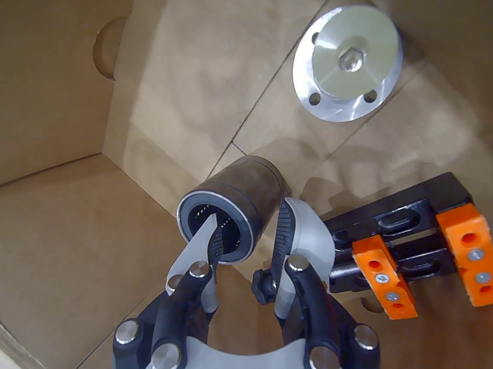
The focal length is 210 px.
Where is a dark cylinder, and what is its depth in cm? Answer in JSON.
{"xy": [234, 204], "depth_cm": 11.3}
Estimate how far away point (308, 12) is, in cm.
11.1
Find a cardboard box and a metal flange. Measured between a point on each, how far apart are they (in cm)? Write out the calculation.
Cardboard box: at (36, 104), depth ≈ 13.3 cm
Metal flange: at (346, 64), depth ≈ 10.7 cm
Gap in the image plane ≈ 19.6 cm
Depth gap = 13.3 - 10.7 = 2.6 cm
Straight-line distance = sqrt(gap in the image plane^2 + depth gap^2) = sqrt(19.6^2 + 2.6^2) = 19.8 cm
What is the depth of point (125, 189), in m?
0.218
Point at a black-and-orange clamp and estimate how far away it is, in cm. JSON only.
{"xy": [413, 251], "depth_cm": 13.6}
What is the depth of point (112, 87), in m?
0.175
